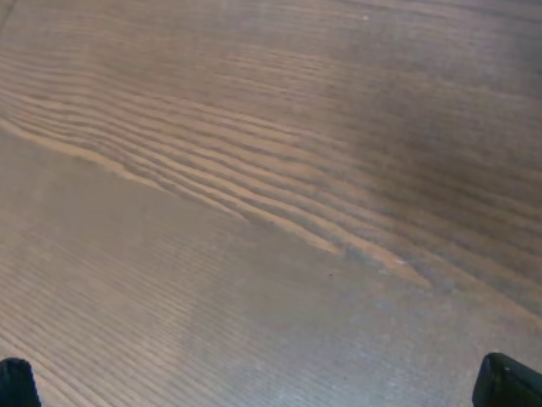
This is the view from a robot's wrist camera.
Query: Less than 0.2 m from the camera: is that where the surface at column 163, row 132 is?
a: Yes
b: No
Result: b
Query: distance camera the surface at column 355, row 122
a: 0.724 m
b: 1.533 m
c: 0.343 m
Result: c
Query: For this image, determine the depth of the surface at column 123, row 264.
a: 0.813 m
b: 0.546 m
c: 1.210 m
d: 0.366 m
Result: d
Query: Say whether the surface at column 300, row 319 sits closer to the lens than the surface at column 53, row 133 does.
a: No
b: Yes
Result: b
